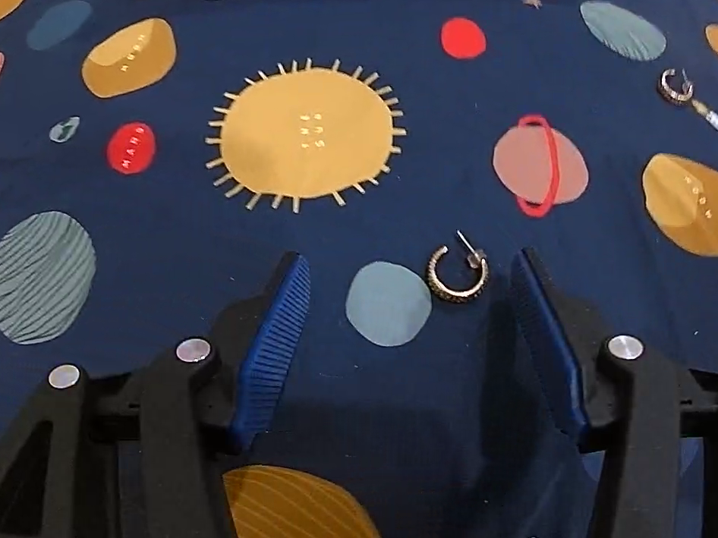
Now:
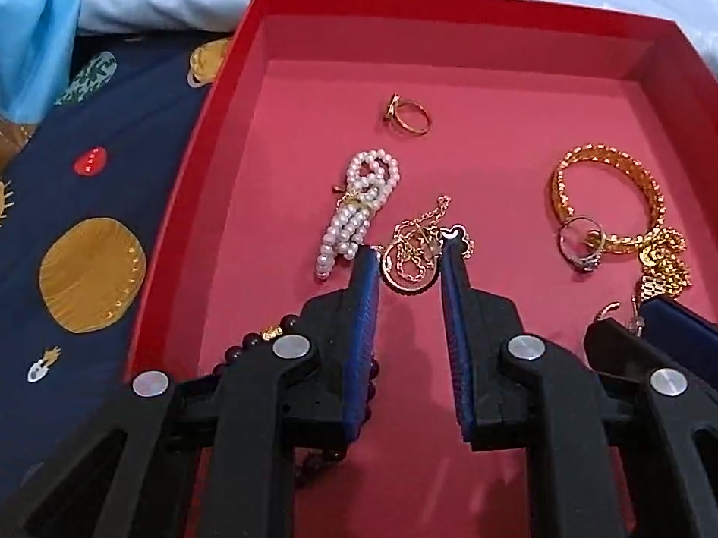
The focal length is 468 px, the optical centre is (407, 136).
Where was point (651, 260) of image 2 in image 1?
out of view
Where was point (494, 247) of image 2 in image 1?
out of view
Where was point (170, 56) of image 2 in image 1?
out of view
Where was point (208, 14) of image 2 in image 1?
out of view
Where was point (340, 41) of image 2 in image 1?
out of view
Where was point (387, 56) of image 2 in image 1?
out of view
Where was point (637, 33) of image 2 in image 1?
out of view
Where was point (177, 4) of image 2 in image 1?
out of view
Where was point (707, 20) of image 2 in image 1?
out of view
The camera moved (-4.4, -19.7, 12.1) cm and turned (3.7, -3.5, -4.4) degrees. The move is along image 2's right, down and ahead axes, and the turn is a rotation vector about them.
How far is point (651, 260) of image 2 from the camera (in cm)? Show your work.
In image 1: out of view, so can't triangulate
Estimated depth: about 18.5 cm
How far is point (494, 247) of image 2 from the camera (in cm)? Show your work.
In image 1: out of view, so can't triangulate
Estimated depth: about 18.7 cm
